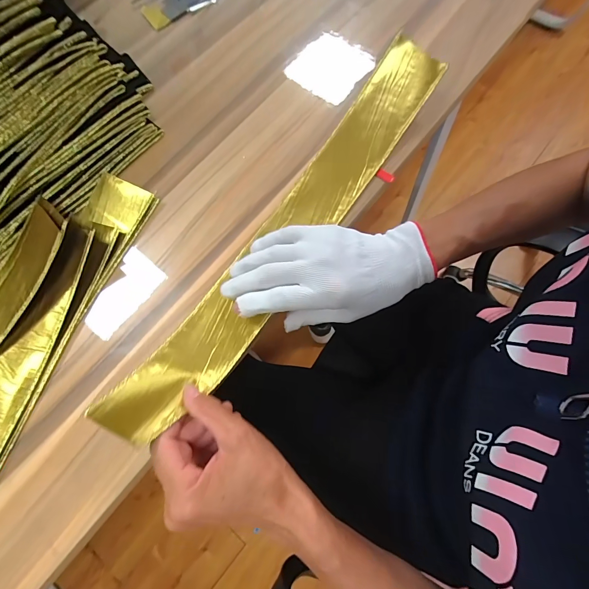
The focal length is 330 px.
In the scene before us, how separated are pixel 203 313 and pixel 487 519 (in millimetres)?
247

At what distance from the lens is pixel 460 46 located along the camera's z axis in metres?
0.37

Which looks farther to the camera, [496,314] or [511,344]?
[496,314]

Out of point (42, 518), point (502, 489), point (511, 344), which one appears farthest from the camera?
point (42, 518)

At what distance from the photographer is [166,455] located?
0.703 ft

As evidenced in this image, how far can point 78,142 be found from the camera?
32.7cm

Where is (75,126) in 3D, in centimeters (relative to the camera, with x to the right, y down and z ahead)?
(-22.1, -16.9, 32.8)

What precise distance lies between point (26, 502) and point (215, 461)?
6.77 inches

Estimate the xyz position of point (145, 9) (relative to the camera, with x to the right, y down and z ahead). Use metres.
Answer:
(-0.206, -0.393, 0.449)

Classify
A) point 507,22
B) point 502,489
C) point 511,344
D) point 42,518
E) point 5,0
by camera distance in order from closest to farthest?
point 502,489 → point 511,344 → point 42,518 → point 5,0 → point 507,22

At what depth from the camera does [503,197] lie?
299 millimetres

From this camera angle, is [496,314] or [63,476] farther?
[496,314]

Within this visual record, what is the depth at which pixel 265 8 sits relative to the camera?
0.42 meters

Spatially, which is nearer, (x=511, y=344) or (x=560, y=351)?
(x=560, y=351)

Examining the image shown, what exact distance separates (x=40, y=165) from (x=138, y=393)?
0.805ft

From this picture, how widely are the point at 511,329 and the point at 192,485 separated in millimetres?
242

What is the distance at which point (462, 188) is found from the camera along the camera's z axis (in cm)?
128.3

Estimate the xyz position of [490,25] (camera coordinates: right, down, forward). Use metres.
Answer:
(0.232, -0.317, 0.384)

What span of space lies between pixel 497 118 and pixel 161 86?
1457 millimetres

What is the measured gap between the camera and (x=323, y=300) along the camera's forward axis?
0.25 metres

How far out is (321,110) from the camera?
36.4 centimetres

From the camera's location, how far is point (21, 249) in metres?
0.30

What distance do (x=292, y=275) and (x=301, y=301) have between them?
0.02 meters
